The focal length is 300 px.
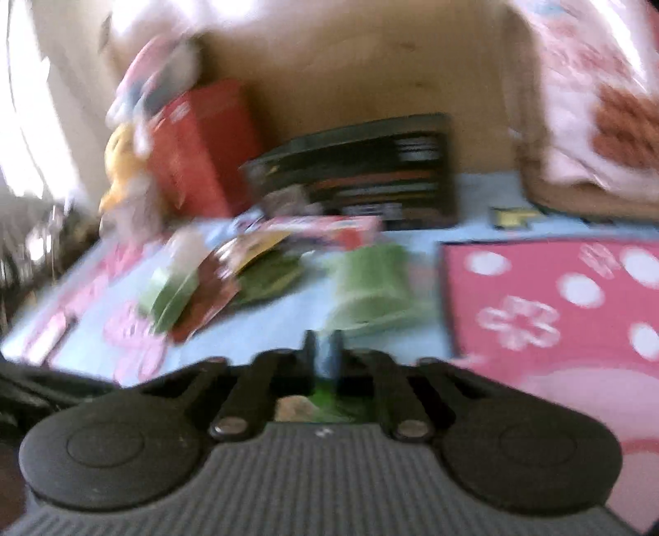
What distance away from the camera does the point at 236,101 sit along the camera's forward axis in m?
0.396

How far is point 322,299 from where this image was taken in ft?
0.720

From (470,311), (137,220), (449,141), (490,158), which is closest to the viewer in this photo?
(470,311)

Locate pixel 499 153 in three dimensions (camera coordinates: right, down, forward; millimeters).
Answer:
(229, -142, 326)

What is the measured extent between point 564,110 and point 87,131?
989 millimetres

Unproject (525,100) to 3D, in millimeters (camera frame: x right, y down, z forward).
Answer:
(240, -193, 262)

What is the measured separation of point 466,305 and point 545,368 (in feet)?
0.217

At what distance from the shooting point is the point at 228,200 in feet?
1.383

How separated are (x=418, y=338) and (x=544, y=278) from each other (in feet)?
0.318

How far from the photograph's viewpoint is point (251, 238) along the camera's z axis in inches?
11.49

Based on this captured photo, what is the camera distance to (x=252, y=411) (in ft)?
0.197

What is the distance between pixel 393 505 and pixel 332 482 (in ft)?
0.035

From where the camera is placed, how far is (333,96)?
1.244 feet

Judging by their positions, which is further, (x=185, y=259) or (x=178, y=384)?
(x=185, y=259)

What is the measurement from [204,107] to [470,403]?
43.5 cm

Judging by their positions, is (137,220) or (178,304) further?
(137,220)

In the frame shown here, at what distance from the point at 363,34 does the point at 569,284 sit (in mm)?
353

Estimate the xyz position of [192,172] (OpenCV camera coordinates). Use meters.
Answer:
(-0.196, -0.139, 0.419)

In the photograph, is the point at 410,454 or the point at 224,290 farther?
the point at 224,290

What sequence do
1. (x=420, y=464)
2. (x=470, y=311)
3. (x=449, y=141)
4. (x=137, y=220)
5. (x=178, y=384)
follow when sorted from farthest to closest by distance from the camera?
(x=137, y=220) > (x=449, y=141) > (x=470, y=311) > (x=178, y=384) > (x=420, y=464)

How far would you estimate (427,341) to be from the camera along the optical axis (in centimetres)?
16.0

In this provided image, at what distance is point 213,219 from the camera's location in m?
0.459

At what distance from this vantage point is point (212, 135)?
14.93 inches
